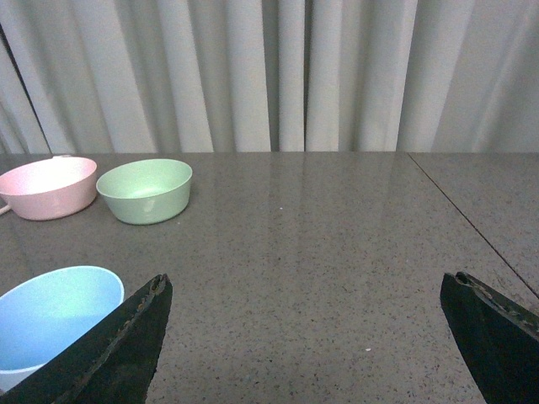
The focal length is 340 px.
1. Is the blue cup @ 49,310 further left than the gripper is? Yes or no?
Yes
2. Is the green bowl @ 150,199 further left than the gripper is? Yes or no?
Yes
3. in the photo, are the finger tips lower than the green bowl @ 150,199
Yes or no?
Yes
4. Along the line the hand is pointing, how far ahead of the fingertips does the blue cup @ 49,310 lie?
About 8 centimeters
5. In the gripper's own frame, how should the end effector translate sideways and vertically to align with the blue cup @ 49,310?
Left: 16 centimeters; down: 10 centimeters
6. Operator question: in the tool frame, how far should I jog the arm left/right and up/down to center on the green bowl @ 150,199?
Left: 15 centimeters; down: 12 centimeters
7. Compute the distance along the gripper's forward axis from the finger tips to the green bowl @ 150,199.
About 26 centimeters
